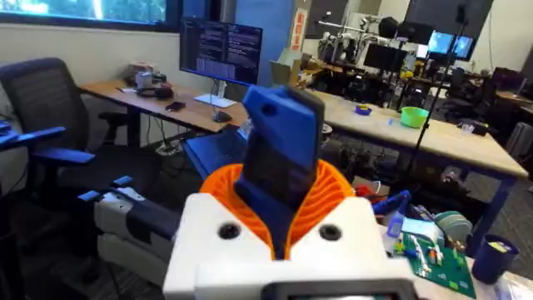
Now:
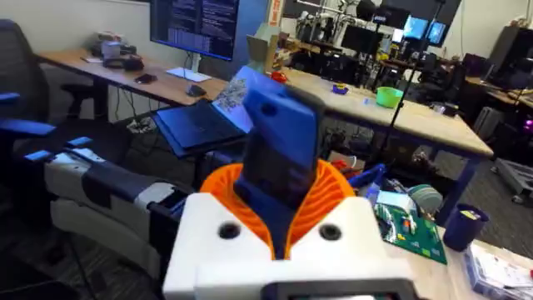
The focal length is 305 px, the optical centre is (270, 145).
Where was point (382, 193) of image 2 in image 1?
[407, 221]
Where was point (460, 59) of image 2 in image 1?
[489, 73]
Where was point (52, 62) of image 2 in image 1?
[92, 93]
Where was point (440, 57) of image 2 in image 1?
[468, 72]
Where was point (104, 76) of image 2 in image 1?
[137, 105]
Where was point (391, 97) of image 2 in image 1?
[416, 116]
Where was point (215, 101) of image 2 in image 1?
[240, 127]
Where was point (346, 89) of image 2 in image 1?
[369, 110]
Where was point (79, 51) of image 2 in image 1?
[115, 81]
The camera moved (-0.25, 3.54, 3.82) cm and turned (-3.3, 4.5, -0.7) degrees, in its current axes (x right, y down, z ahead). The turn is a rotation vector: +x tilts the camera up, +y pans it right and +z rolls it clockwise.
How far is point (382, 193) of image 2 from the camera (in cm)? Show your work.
Same point in image 1: (407, 221)
Lens distortion: small
With the camera's turn undone = (407, 221) rotated by (3.3, -4.5, 0.7) degrees = (377, 202)
Parallax in y = 202 - 193 = 9 px, too small to triangulate
Depth ≈ 95.4 cm
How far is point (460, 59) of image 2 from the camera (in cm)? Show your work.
Same point in image 1: (489, 73)
Lens distortion: small
With the camera's turn undone = (489, 73) rotated by (3.3, -4.5, 0.7) degrees = (458, 61)
Parallax in x = 458 - 460 = -2 px, too small to triangulate
Depth ≈ 656.5 cm
